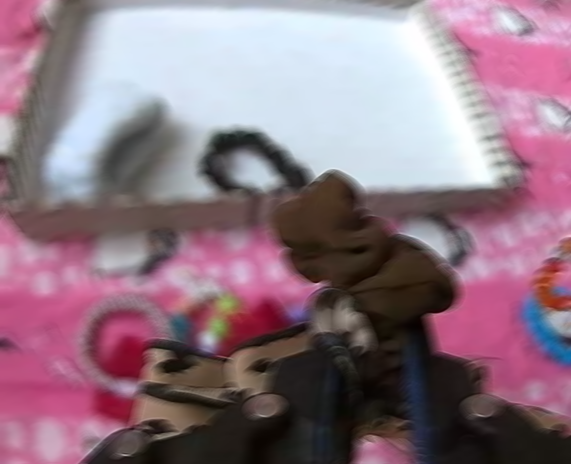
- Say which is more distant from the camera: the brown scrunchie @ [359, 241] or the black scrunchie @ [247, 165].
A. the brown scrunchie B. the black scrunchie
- B
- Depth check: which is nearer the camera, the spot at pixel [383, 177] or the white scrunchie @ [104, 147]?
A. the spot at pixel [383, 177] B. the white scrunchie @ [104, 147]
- B
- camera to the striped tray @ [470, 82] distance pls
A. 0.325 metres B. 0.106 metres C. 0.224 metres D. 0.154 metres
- A
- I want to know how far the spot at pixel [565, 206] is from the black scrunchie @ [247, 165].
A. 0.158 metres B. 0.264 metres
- B
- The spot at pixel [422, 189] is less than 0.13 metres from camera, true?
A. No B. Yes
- A
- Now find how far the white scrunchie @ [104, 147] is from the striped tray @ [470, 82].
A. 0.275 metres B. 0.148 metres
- A
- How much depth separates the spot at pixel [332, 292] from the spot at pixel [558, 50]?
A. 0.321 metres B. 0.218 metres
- A
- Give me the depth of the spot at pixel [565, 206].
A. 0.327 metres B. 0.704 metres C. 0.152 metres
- A
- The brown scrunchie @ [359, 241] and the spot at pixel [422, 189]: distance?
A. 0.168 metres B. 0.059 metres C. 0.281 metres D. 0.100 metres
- A
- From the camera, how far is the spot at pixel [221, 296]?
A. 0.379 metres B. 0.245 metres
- B
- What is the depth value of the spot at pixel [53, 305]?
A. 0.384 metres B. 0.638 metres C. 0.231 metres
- C
